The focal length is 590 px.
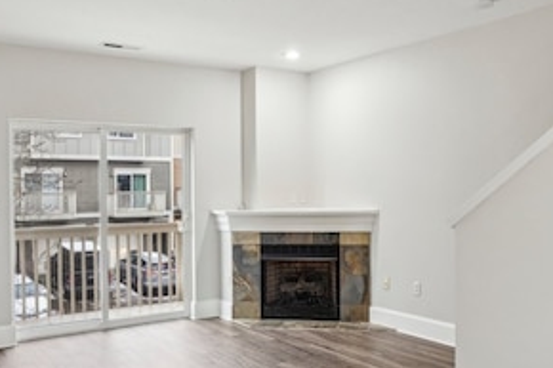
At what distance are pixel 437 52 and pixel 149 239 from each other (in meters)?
3.54

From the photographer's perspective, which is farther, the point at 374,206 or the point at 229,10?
the point at 374,206

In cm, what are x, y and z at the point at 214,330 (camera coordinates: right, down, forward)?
(-60, 147, 586)

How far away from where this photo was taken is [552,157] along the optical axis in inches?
120

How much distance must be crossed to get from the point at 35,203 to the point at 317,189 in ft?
9.62

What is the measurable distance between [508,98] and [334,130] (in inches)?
84.4

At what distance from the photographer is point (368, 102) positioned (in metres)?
6.06

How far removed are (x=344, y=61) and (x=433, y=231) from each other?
213 centimetres

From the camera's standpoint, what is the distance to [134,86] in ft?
20.3

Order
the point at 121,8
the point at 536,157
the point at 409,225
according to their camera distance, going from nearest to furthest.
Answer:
the point at 536,157 → the point at 121,8 → the point at 409,225

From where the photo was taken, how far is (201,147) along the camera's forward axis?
653cm

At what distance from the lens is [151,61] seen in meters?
6.28

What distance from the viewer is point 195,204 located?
6.49 meters

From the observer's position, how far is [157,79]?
6.31 m

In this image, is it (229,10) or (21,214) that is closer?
(229,10)

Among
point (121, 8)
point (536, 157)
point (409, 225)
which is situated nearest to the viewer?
point (536, 157)

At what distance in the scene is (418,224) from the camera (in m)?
5.47

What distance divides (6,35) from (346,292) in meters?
3.93

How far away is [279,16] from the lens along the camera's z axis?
4.62 metres

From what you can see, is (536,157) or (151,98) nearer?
(536,157)

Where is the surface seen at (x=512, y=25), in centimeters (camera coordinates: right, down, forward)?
(191, -127, 472)

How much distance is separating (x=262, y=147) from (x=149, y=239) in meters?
1.58

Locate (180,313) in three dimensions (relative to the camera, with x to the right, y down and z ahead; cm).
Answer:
(-105, 144, 655)
